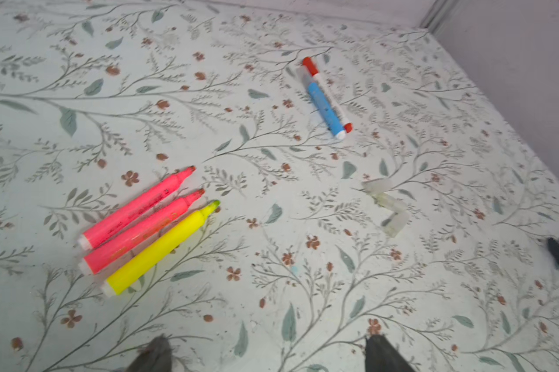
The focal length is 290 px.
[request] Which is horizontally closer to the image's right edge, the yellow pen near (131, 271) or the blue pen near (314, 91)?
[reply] The blue pen
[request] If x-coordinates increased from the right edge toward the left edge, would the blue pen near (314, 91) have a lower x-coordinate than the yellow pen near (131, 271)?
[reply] Yes
